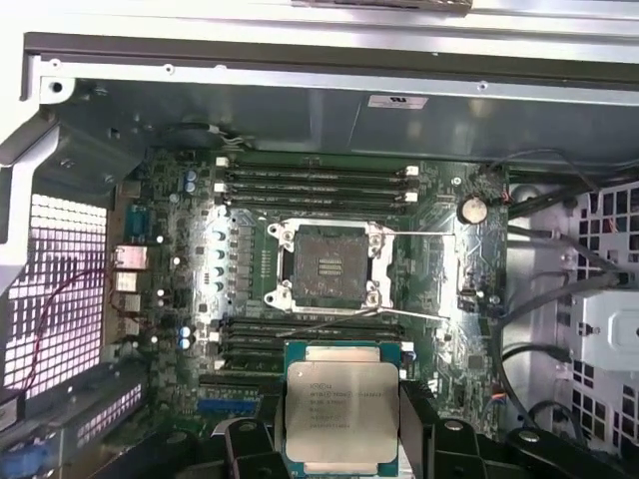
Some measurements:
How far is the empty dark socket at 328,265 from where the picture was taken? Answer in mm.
Around 318 mm.

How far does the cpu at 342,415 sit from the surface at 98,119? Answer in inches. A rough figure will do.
They're about 8 in apart.

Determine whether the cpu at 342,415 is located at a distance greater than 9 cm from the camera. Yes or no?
Yes

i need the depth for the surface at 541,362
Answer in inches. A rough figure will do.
I'd estimate 13 in.

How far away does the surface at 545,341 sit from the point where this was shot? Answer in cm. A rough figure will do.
It's about 33 cm away.

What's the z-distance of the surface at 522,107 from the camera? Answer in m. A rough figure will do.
Maybe 0.18 m.

